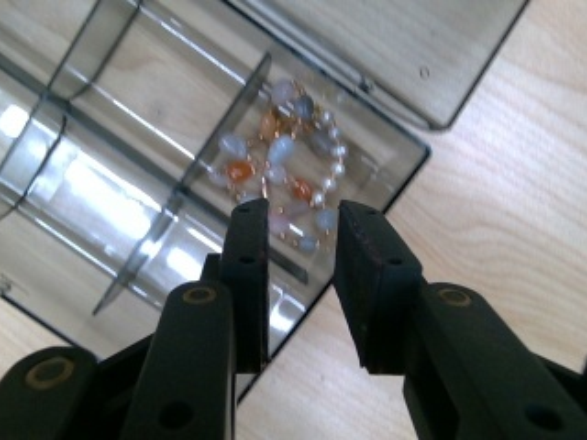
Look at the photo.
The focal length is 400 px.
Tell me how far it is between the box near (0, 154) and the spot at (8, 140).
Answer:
0.7 cm.
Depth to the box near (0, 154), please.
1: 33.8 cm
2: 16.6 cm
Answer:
2: 16.6 cm
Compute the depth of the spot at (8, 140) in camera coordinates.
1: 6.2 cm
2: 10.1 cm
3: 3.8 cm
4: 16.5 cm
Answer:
4: 16.5 cm
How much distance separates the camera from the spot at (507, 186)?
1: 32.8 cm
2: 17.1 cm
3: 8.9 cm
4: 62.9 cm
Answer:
2: 17.1 cm
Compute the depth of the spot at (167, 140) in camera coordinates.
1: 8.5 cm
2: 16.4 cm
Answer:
2: 16.4 cm
